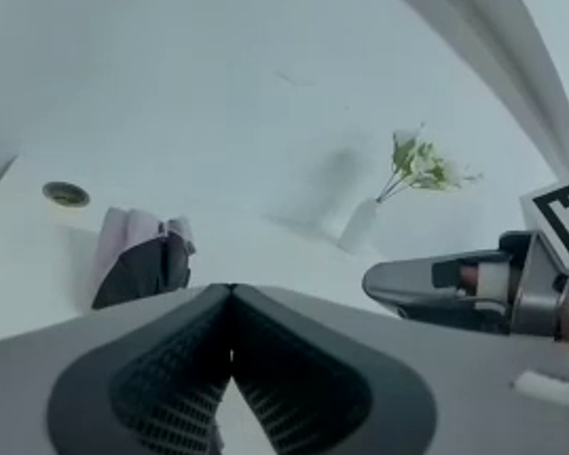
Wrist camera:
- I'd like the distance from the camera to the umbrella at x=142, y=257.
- 10.3 inches.
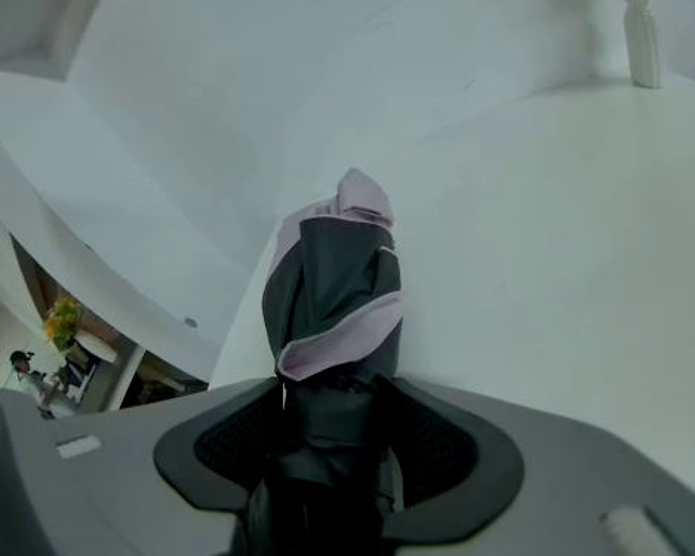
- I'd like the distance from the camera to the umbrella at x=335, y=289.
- 4.3 inches.
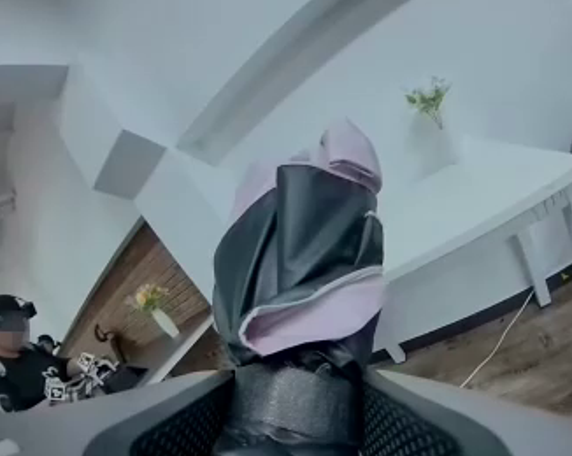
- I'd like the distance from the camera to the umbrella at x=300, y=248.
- 4.3 inches.
